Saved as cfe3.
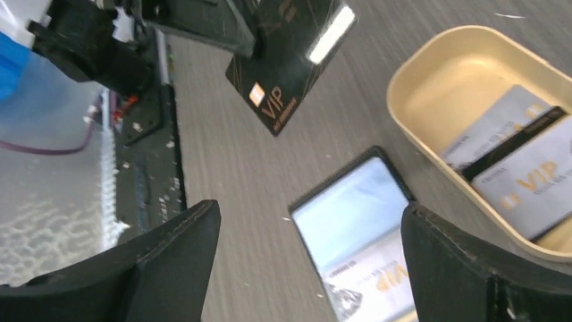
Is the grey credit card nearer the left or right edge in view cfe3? right
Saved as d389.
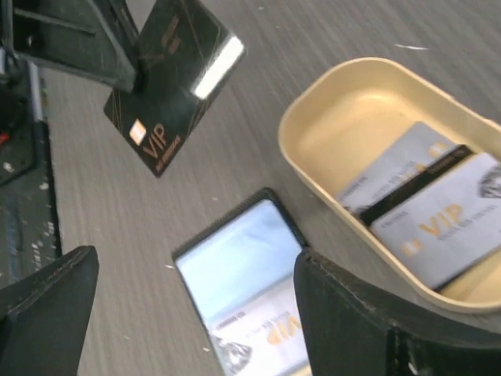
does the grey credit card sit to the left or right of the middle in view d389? right
